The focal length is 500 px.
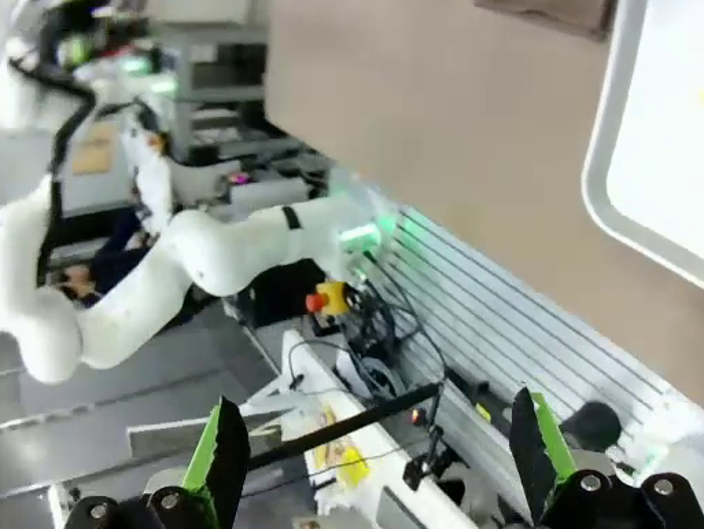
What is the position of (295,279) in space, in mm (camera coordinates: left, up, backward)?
(278, -75, -2480)

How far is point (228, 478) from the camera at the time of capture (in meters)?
0.113

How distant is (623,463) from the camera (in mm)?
581

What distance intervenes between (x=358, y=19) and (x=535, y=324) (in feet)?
1.764

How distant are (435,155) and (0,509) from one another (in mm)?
3239

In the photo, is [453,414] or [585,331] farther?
[453,414]

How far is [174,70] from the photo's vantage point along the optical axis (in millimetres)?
2043

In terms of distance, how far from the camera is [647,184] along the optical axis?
1.309 ft

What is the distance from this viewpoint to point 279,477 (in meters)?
2.810

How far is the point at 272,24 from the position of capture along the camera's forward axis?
3.062 ft

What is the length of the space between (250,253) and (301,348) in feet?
1.320

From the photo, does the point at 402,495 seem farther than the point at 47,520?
No

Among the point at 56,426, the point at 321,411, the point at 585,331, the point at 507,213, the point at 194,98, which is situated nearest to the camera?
the point at 507,213

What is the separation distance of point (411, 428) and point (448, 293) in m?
0.318

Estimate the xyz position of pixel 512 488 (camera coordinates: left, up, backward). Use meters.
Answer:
(-0.290, -0.407, -0.821)

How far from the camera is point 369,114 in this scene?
734 mm

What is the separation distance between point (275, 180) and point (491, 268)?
77.38 inches

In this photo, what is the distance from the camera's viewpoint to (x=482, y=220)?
23.33 inches

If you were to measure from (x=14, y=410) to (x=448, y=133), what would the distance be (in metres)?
3.703

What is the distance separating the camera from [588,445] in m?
0.608

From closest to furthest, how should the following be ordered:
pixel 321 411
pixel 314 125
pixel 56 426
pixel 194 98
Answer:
1. pixel 314 125
2. pixel 321 411
3. pixel 194 98
4. pixel 56 426

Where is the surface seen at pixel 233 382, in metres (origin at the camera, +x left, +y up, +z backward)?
(0.910, -0.910, -3.742)
